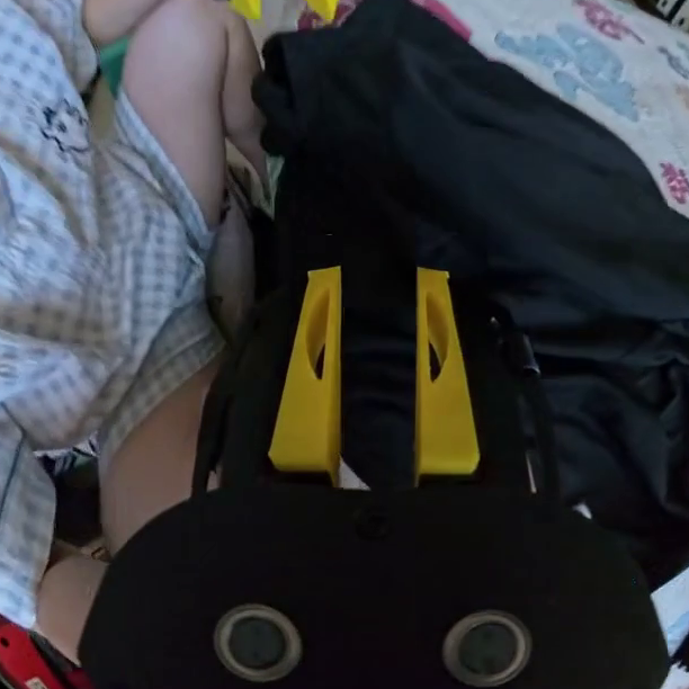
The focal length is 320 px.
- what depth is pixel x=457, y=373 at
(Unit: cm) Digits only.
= 7.7
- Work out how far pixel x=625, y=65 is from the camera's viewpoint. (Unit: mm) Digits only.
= 169
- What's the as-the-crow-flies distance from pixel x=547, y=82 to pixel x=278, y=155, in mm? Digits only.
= 260
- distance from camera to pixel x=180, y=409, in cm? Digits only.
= 30.8
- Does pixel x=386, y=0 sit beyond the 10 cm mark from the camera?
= yes
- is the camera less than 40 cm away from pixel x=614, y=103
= yes
